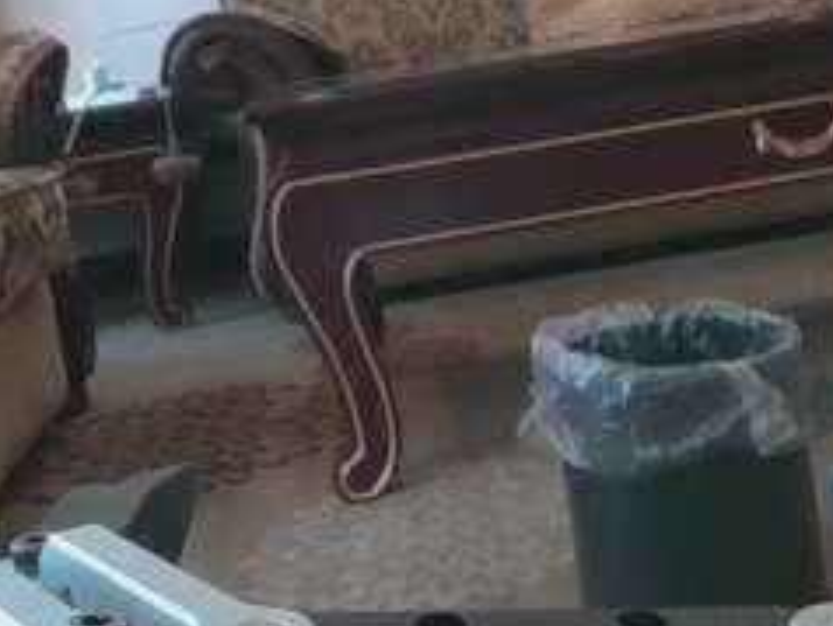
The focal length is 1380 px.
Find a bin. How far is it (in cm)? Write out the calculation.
Location: (673, 442)
Opposite edges: (557, 465), (805, 447)
Apparent size = sqrt((805 - 557)^2 + (465 - 447)^2) = 249 px
Physical size: about 20.2 cm
Depth = focal length * physical size / apparent size = 1380 * 20.2 / 249 = 112.0 cm
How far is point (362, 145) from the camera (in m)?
1.662
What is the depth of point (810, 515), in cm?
115.3
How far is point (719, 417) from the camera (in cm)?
109.1
